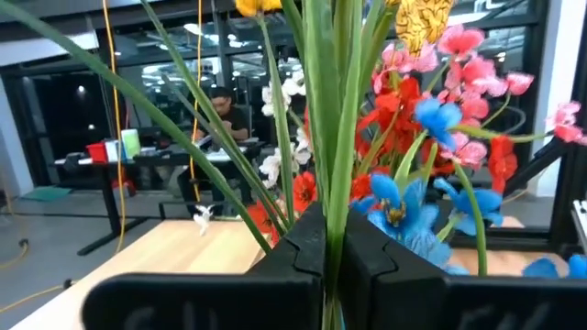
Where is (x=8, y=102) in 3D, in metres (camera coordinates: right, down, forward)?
(-3.437, -0.782, 3.518)

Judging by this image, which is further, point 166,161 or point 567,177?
point 166,161

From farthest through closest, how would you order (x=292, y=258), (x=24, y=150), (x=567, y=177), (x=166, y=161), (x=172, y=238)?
(x=24, y=150), (x=166, y=161), (x=567, y=177), (x=172, y=238), (x=292, y=258)

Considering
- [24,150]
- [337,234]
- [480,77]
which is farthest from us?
[24,150]

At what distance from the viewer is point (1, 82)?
3.489 meters

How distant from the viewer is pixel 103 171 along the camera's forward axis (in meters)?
2.454

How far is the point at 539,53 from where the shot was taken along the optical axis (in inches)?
105.73

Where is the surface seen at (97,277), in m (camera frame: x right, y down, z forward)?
(-0.237, 0.131, 0.350)

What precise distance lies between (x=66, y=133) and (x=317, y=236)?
4.543 metres

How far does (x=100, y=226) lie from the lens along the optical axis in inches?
113.24

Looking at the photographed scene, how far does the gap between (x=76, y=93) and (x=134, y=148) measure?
6.554 feet

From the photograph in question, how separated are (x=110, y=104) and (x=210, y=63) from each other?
50.30 inches

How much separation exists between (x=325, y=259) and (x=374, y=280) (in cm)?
1.3

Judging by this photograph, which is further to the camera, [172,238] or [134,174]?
[134,174]

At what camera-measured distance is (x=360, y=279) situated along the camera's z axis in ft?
0.229

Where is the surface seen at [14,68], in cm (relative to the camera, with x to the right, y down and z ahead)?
(-332.8, -117.2, 347.4)

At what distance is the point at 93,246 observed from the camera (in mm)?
2490

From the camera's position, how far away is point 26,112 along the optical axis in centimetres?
357.3

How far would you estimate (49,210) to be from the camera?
11.155ft

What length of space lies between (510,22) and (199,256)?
3.464 meters

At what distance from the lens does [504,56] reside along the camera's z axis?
2804mm

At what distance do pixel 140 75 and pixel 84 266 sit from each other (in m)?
2.101

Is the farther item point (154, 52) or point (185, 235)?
point (154, 52)
